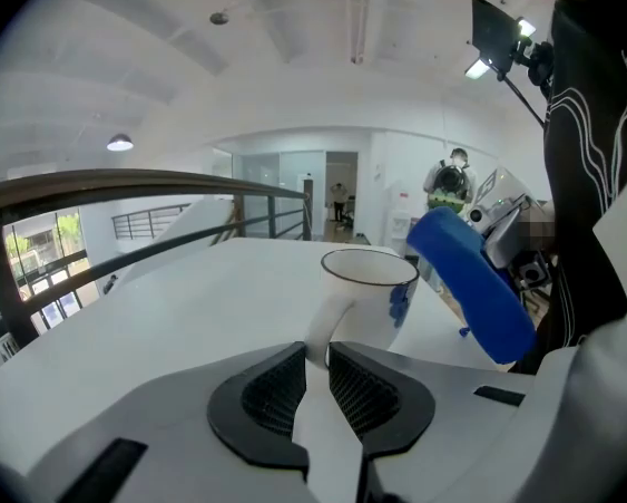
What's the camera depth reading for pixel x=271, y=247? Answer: approximately 0.543 metres
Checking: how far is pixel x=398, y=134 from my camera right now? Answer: approximately 2.366 metres
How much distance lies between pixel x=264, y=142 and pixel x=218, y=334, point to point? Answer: approximately 4.826 metres
